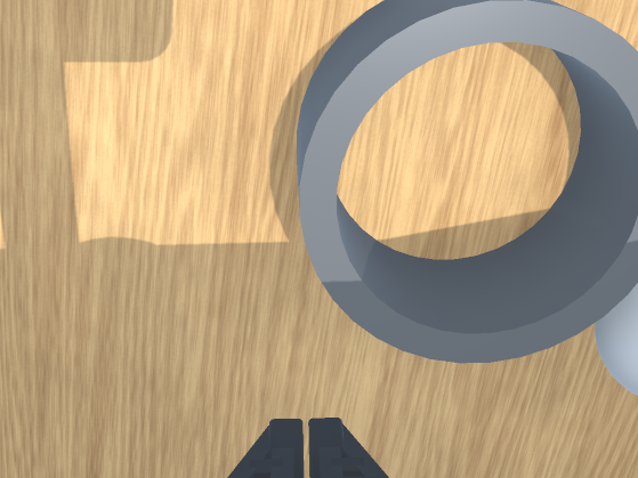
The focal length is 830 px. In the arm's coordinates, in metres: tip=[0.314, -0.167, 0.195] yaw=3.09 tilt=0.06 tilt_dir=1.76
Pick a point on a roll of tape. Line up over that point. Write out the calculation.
Roll of tape: pixel (548, 258)
Going straight down, the gripper lands at: (295, 189)
Gap right in the image: about 0.073 m
Gap up in the image: about -0.016 m
Image right, in the arm's axes = (cos(yaw), sin(yaw)) = (cos(3.09), sin(3.09)) = (-0.999, 0.052)
Image up, in the arm's axes = (-sin(yaw), cos(yaw)) = (-0.052, -0.999)
Move = gap right * image right + gap up * image up = 0.073 * (-0.999, 0.052) + (-0.016) * (-0.052, -0.999) = (-0.072, 0.020) m
Target = tip + move = (0.314, -0.167) + (-0.072, 0.020) = (0.242, -0.147) m
Length of the move = sqrt((-0.072)^2 + 0.020^2) = 0.075 m
Lined up before the move (within 0.02 m)? 0.075 >= 0.02, so no
